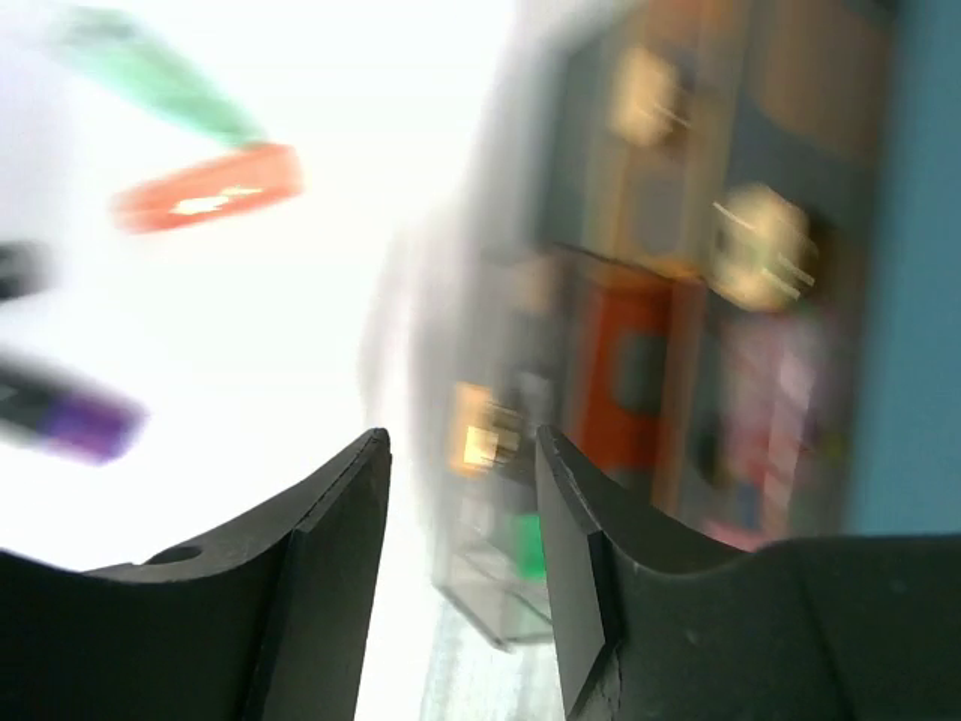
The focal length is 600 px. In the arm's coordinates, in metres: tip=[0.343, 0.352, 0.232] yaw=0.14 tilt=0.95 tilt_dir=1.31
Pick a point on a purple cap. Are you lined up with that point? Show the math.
Purple cap: at (92, 427)
Where the gripper would land if lowered vertically: (297, 392)
Gap right in the image ~ -0.096 m
Gap up in the image ~ -0.011 m
Image right, in the arm's axes = (cos(yaw), sin(yaw)) = (cos(0.14), sin(0.14)) = (0.990, 0.140)
Image up, in the arm's axes = (-sin(yaw), cos(yaw)) = (-0.140, 0.990)
Move = gap right * image right + gap up * image up = -0.096 * (0.990, 0.140) + (-0.011) * (-0.140, 0.990) = (-0.093, -0.024) m
New position = tip + move = (0.343, 0.352) + (-0.093, -0.024) = (0.250, 0.328) m
Distance to move = sqrt((-0.093)**2 + (-0.024)**2) = 0.096 m
Lined up (within 0.02 m)? 0.096 >= 0.02, so no
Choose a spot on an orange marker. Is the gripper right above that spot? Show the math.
Orange marker: at (259, 176)
Where the gripper would land if lowered vertically: (297, 392)
Gap right in the image ~ -0.020 m
Gap up in the image ~ 0.113 m
Image right, in the arm's axes = (cos(yaw), sin(yaw)) = (cos(0.14), sin(0.14)) = (0.990, 0.140)
Image up, in the arm's axes = (-sin(yaw), cos(yaw)) = (-0.140, 0.990)
Move = gap right * image right + gap up * image up = -0.020 * (0.990, 0.140) + 0.113 * (-0.140, 0.990) = (-0.036, 0.109) m
New position = tip + move = (0.343, 0.352) + (-0.036, 0.109) = (0.307, 0.461) m
Distance to move = sqrt((-0.036)**2 + 0.109**2) = 0.115 m
Lined up (within 0.02 m)? 0.115 >= 0.02, so no
